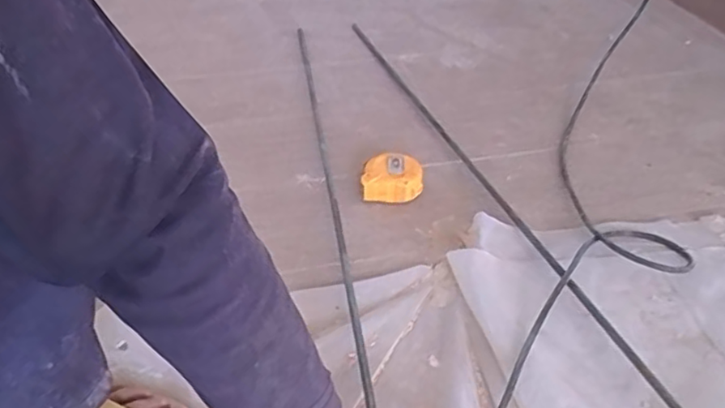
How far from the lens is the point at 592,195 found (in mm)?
754

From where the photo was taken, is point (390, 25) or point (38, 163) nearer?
point (38, 163)

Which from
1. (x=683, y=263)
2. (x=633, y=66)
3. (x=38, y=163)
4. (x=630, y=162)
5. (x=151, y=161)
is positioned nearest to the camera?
(x=38, y=163)

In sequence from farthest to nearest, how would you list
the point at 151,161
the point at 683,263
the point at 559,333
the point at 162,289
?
the point at 683,263, the point at 559,333, the point at 162,289, the point at 151,161

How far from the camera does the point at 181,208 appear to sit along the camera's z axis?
0.935ft

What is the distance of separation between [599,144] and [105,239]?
0.699 m

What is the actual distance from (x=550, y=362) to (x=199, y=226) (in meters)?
0.365

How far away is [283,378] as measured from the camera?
0.314m

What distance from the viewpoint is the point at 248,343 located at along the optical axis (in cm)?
30.7

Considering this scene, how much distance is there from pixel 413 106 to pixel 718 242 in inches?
16.04

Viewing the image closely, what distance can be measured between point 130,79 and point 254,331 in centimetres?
13.1

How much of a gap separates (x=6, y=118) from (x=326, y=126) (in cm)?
61.7

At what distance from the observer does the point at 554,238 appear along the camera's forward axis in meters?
0.664

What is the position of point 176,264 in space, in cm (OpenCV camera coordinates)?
(-8.8, 2.9, 29.3)

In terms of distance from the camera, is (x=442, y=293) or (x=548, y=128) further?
(x=548, y=128)

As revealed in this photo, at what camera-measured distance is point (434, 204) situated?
2.337 ft

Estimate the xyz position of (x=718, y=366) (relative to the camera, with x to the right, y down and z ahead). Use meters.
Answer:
(0.311, 0.142, 0.542)

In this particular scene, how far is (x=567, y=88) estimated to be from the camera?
923 millimetres

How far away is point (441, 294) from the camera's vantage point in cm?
60.0

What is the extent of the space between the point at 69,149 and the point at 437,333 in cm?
39.2

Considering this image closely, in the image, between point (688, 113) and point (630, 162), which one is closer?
point (630, 162)

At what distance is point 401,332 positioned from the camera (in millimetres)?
561

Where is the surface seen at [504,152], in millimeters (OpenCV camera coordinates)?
(175, -64, 779)
